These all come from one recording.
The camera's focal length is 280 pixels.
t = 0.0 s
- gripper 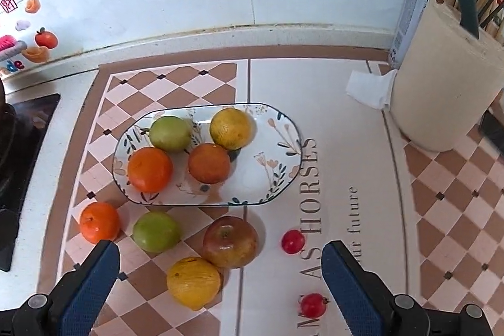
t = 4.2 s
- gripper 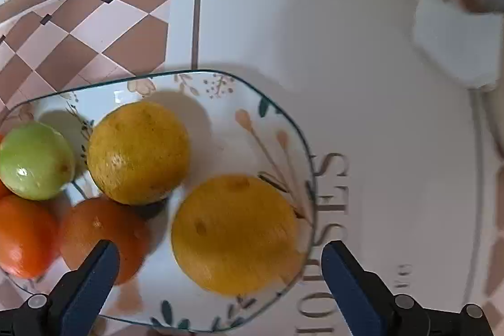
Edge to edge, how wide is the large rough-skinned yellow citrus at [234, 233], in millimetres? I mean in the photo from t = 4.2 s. 58
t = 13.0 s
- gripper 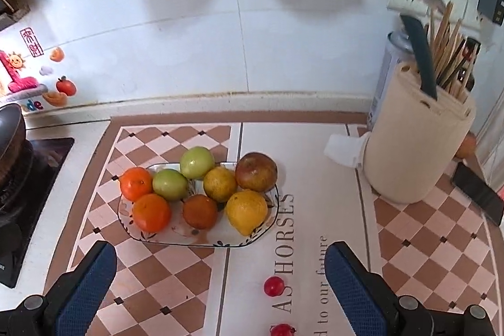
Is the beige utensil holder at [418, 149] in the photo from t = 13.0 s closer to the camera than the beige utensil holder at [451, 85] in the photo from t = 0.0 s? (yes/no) No
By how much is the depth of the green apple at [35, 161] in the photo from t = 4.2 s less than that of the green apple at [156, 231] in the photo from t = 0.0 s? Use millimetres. 183
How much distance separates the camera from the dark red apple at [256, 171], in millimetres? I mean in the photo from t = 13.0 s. 412
